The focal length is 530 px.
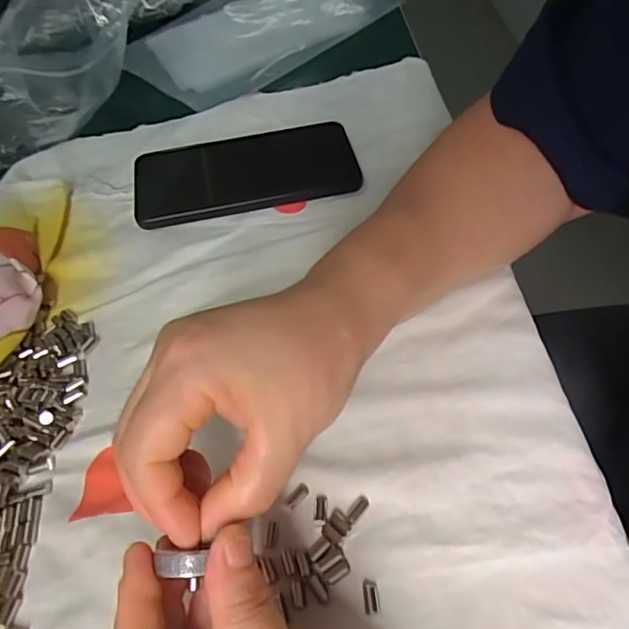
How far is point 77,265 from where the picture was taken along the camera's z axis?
1.231 ft

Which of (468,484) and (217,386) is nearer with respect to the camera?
(217,386)

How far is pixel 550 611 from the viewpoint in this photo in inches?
8.51

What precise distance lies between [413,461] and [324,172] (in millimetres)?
238

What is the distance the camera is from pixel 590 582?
0.722 ft

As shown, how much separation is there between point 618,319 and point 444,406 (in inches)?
11.61

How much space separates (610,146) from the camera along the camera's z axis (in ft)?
0.85

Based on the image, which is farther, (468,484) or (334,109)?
(334,109)

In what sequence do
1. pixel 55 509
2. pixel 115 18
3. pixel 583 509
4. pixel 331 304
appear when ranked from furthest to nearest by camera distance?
pixel 115 18 > pixel 55 509 > pixel 583 509 > pixel 331 304

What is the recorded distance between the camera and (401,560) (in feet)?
0.77

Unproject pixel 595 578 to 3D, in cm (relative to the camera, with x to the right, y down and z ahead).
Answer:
(11.6, 10.9, 22.0)

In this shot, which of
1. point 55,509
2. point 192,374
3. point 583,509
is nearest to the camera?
point 192,374

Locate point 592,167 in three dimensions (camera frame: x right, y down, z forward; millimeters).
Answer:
(148, -78, 276)

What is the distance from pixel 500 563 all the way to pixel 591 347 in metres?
0.30

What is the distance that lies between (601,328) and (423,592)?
1.133 ft

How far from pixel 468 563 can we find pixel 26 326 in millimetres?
276

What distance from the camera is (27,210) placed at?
1.306 ft

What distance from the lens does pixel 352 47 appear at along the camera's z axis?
535mm

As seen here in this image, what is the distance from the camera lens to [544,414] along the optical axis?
0.870 feet

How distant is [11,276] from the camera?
342 mm

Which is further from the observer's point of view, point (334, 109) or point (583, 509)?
point (334, 109)

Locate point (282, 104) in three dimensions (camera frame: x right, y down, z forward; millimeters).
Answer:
(-28, -187, 468)

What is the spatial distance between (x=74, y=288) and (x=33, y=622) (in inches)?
7.82
